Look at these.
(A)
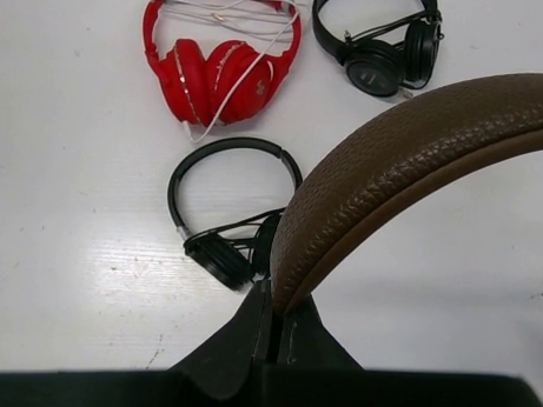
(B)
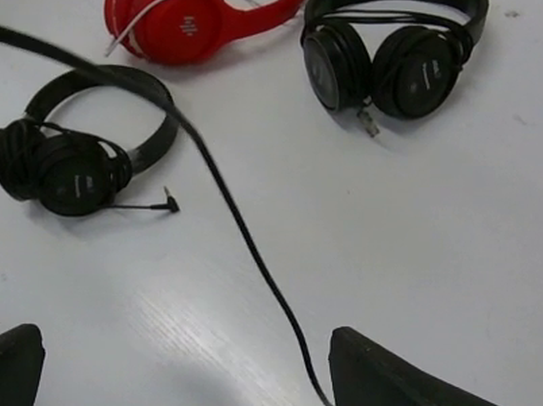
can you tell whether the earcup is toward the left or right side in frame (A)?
right
